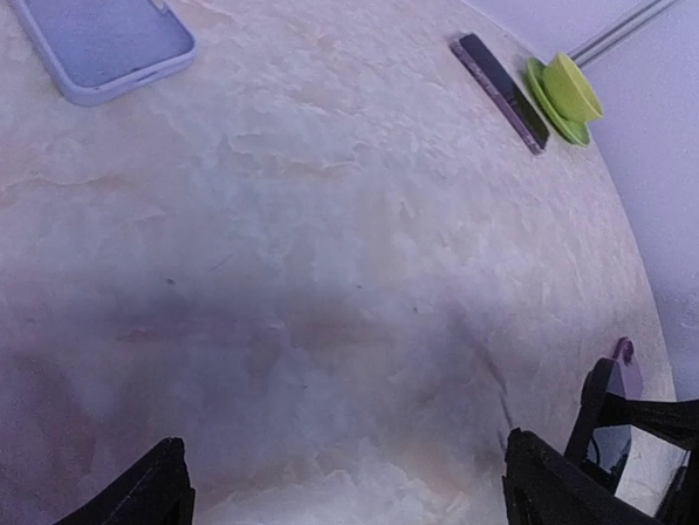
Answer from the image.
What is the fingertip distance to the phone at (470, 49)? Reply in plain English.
The straight-line distance between the gripper tips and the phone at (470, 49) is 412 millimeters.
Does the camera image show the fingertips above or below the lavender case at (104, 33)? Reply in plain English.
The fingertips appear below the lavender case at (104, 33) in the camera image.
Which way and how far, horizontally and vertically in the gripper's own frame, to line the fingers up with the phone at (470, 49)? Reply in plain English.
Aligning the claw with the phone at (470, 49) in gripper coordinates takes 134 millimeters to the right and 113 millimeters up.
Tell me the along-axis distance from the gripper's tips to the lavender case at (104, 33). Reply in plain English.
Along where the gripper points, the separation between its tips and the lavender case at (104, 33) is 134 millimeters.
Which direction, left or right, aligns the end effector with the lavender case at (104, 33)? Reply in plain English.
To reach the lavender case at (104, 33), the hand has to go left.
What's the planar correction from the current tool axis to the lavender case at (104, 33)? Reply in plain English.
To line the gripper up with the lavender case at (104, 33) in its own frame, it should move 120 millimeters to the left and 116 millimeters up.
